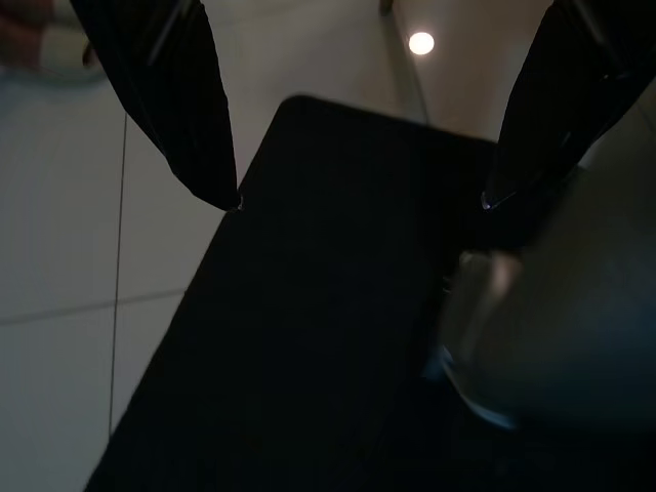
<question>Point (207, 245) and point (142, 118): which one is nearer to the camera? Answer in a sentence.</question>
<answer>That's point (142, 118).</answer>
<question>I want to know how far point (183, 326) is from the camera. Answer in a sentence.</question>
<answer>I'd estimate 52.5cm.</answer>
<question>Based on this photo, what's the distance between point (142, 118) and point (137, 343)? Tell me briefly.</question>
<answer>Around 52.2cm.</answer>
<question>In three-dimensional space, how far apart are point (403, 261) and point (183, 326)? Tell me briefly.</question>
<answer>approx 29.3cm</answer>
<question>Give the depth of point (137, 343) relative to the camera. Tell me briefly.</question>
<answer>Roughly 52.8cm from the viewpoint.</answer>
